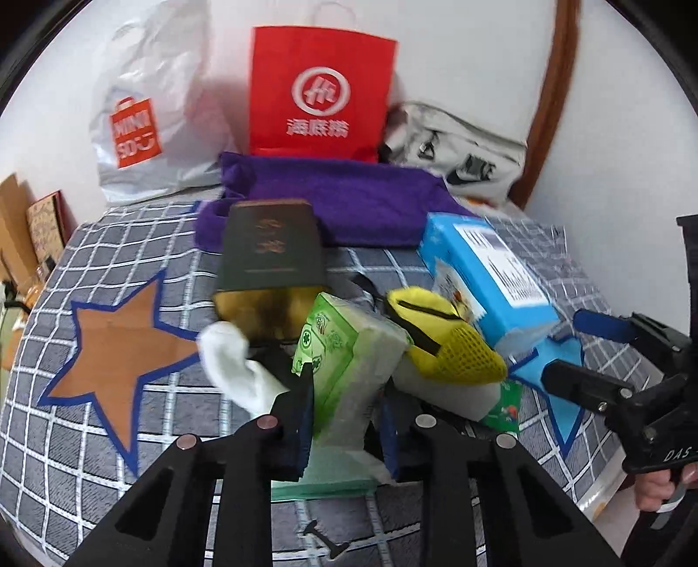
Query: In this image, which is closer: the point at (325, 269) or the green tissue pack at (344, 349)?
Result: It's the green tissue pack at (344, 349).
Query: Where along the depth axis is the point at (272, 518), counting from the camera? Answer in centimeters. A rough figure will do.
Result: 12cm or so.
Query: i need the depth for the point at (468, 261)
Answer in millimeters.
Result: The point at (468, 261) sits about 225mm away.
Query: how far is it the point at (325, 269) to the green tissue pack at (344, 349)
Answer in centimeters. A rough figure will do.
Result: approx 9cm
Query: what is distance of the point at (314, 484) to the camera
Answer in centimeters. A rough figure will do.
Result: Maybe 13cm.
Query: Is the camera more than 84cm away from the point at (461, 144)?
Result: No.
